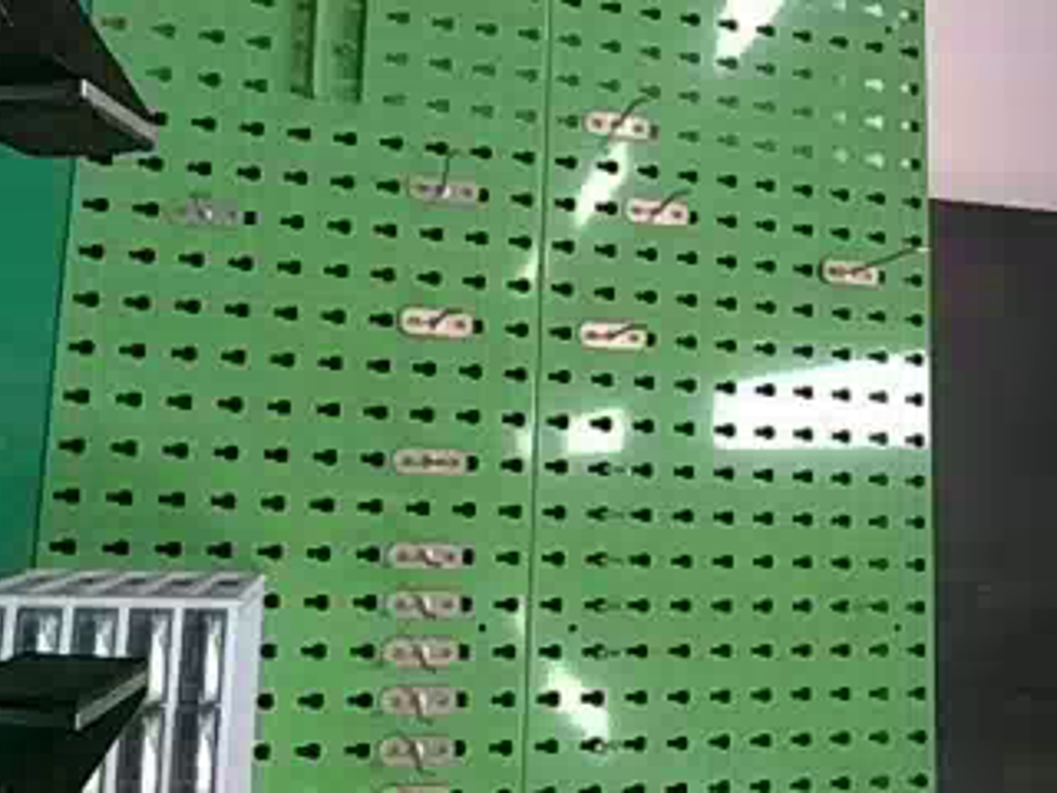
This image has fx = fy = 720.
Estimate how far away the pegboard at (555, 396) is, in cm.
82.1
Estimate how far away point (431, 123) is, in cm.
79.3
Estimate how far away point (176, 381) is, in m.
0.729
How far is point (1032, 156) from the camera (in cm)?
104.7
